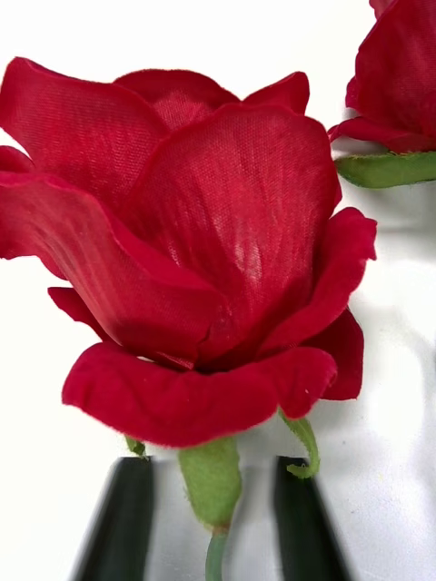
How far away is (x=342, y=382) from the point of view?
0.084 metres

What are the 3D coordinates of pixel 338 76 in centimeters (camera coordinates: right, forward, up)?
(4.8, 13.9, 8.5)

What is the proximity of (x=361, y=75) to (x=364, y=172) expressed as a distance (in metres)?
0.027

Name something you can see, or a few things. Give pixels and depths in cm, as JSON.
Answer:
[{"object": "rose", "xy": [195, 263], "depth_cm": 6.1}]

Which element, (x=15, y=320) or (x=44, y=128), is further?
(x=15, y=320)

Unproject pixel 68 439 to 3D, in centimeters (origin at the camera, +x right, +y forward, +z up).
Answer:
(-4.5, 10.9, -4.6)

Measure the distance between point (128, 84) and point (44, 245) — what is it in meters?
0.040

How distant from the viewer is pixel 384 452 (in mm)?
109

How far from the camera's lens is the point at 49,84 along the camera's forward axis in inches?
2.29

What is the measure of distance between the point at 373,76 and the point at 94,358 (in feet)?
0.341

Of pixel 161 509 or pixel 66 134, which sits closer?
pixel 66 134

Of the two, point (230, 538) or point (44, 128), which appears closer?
point (44, 128)

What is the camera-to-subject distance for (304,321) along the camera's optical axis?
0.064m

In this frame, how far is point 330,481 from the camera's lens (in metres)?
0.107

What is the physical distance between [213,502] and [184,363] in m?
0.026

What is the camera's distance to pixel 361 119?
0.110 m

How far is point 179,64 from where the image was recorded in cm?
13.9

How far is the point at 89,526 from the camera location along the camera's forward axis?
0.340ft
